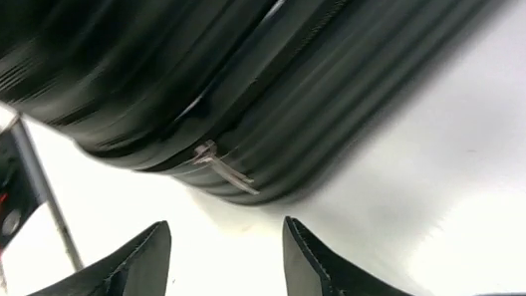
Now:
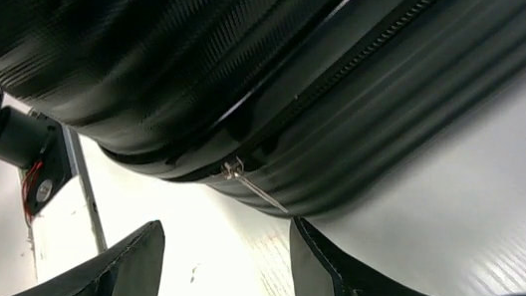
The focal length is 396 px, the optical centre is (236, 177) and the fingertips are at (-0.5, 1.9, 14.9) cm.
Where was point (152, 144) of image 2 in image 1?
[130, 136]
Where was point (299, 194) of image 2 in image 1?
[265, 178]
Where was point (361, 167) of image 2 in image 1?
[315, 149]
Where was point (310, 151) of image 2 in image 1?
[269, 138]
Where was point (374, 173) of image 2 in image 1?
[326, 155]
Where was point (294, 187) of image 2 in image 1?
[260, 171]
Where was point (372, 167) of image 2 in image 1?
[324, 149]
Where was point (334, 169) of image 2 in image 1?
[291, 154]
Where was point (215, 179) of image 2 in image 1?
[186, 167]
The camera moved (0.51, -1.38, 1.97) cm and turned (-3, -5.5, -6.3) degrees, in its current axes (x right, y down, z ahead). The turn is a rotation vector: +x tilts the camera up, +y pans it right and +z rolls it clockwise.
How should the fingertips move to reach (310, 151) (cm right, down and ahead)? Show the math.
In image 1: (269, 138)
Lens distortion: small
Without the rotation = (269, 138) rotated by (3, 5.5, 6.3) degrees = (313, 122)
Shift in y = 122 − 151 = -29 px
Pixels from centre = 122 − 177 = -55 px
Depth = (focal length × move down − pixels from centre × move ahead) ÷ shift = (396 × (-1.38) − (-55) × 1.97) ÷ (-29) = (-546.48 − (-108.35)) ÷ (-29) = -438.13 ÷ (-29) = 15.1 cm
Right of the camera = (x − centre x) × depth ÷ focal length = (310 − 236) × 15.1 ÷ 396 = 2.8 cm
Down from the camera = (y − centre y) × depth ÷ focal length = (151 − 177) × 15.1 ÷ 396 = -1.0 cm
Offset = (right, down, depth) − fingertips = (2.8, -1.0, 15.1) − (-0.5, 1.9, 14.9) = (3.3, -2.9, 0.2) cm
Between the fingers? no
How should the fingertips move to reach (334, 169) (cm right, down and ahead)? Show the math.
In image 1: (291, 154)
Lens distortion: small
Without the rotation = (291, 154) rotated by (3, 5.5, 6.3) degrees = (334, 141)
Shift in y = 141 − 169 = -28 px
Pixels from centre = 141 − 177 = -36 px
Depth = (focal length × move down − pixels from centre × move ahead) ÷ shift = (396 × (-1.38) − (-36) × 1.97) ÷ (-28) = (-546.48 − (-70.92)) ÷ (-28) = -475.56 ÷ (-28) = 17.0 cm
Right of the camera = (x − centre x) × depth ÷ focal length = (334 − 236) × 17.0 ÷ 396 = 4.2 cm
Down from the camera = (y − centre y) × depth ÷ focal length = (169 − 177) × 17.0 ÷ 396 = -0.3 cm
Offset = (right, down, depth) − fingertips = (4.2, -0.3, 17.0) − (-0.5, 1.9, 14.9) = (4.7, -2.2, 2.1) cm
Between the fingers? no
